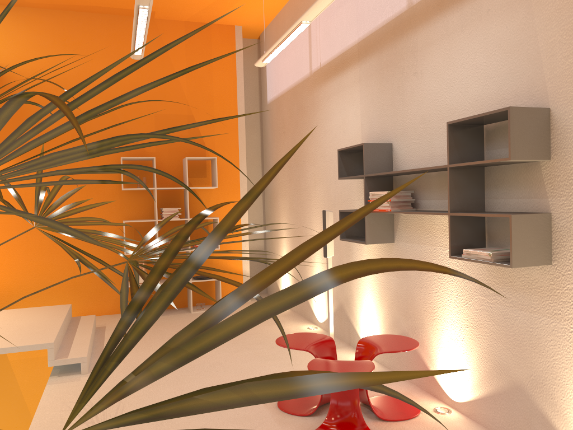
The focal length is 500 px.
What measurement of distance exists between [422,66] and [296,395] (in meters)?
3.29

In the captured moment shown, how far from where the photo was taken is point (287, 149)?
6.32 metres

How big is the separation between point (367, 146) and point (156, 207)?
3.27 meters

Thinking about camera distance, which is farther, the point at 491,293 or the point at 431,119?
the point at 431,119

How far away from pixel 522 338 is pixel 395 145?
1743 mm

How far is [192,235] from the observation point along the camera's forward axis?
6737mm

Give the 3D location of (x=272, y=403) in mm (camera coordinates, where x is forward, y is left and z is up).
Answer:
(3480, 100, -1320)

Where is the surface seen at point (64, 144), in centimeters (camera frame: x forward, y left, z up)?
(109, 49, 16)

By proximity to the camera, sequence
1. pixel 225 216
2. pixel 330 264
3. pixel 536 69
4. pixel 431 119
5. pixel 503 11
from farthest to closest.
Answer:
pixel 330 264
pixel 431 119
pixel 503 11
pixel 536 69
pixel 225 216

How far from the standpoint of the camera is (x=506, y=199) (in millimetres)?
2789

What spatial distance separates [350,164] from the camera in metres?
4.33

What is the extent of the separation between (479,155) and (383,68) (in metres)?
1.41

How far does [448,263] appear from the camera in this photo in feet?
10.8

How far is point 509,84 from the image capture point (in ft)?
8.99

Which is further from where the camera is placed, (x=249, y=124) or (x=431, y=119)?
(x=249, y=124)

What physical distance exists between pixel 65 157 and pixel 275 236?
594cm

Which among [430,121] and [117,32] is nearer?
[430,121]

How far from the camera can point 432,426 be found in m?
3.06

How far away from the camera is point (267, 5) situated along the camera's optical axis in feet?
20.4

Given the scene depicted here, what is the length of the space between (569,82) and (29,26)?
19.8ft

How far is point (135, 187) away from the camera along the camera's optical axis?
6487 millimetres

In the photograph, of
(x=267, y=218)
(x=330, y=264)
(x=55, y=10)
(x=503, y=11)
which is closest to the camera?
(x=503, y=11)

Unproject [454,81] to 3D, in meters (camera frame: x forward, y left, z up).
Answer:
(3.18, -1.07, 0.86)
